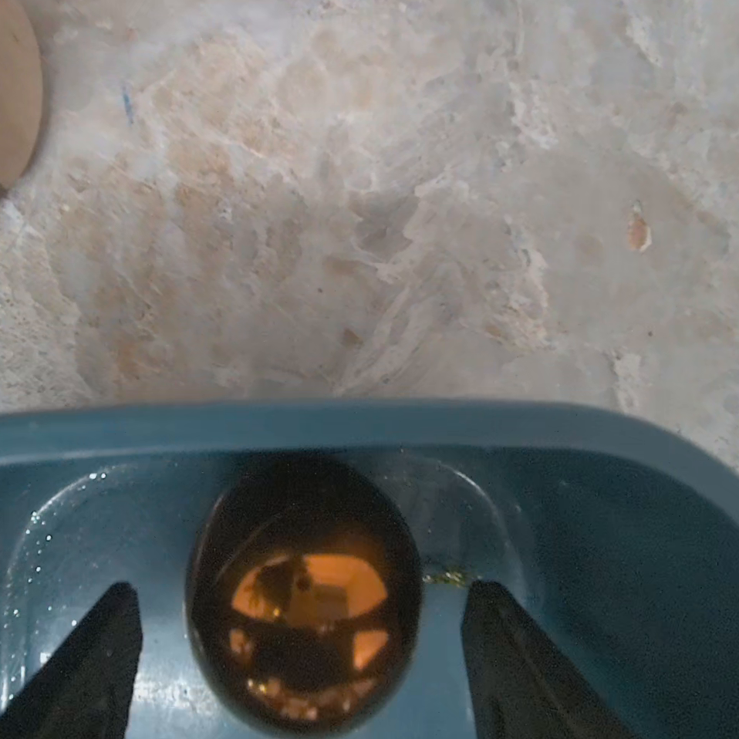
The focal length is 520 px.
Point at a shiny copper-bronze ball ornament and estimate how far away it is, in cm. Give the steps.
Position in the image: (305, 568)
Edge pixels: (188, 579), (419, 611)
Size in the image = sqrt((419 - 188)^2 + (611 - 579)^2) = 233 px
True size: about 4.3 cm
Depth = focal length * true size / size in the image = 520 * 4.3 / 233 = 9.6 cm
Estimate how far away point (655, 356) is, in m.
0.147
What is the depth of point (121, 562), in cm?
12.6
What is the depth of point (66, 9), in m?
0.130
